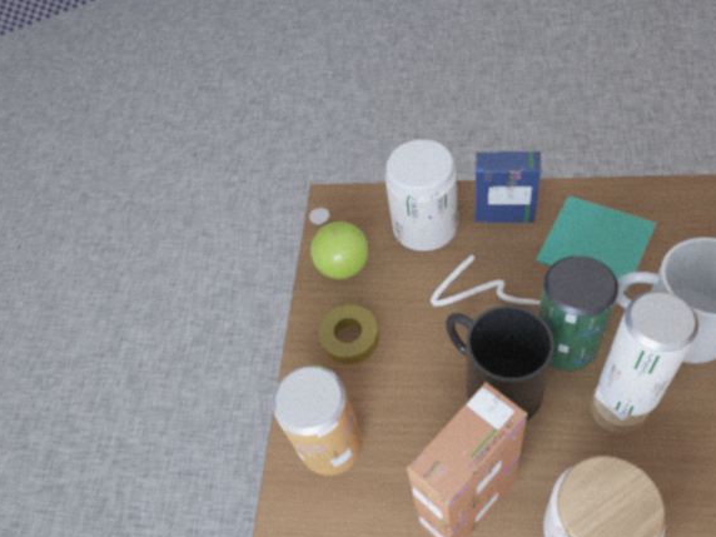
**What's the distance from my viewpoint to the can at x=577, y=308 (cm)?**
Looks like 61.7 centimeters.

**Is the mug at x=506, y=353 nearer the camera than the box at x=467, y=467, or is it the reverse?**
The box is closer.

**What distance is the spot at x=227, y=187 from the camera at (cm)?**
Depth: 212.4 centimeters.

**Give the 3D distance separating the spot at x=439, y=506 and the can at x=577, y=308. Answer in cm.**
About 22.3 centimeters, straight-line.

**If I drew a straight line from the box at x=467, y=467 to the mug at x=506, y=353, how long would it be (cm)?**
Just about 24.2 centimeters.

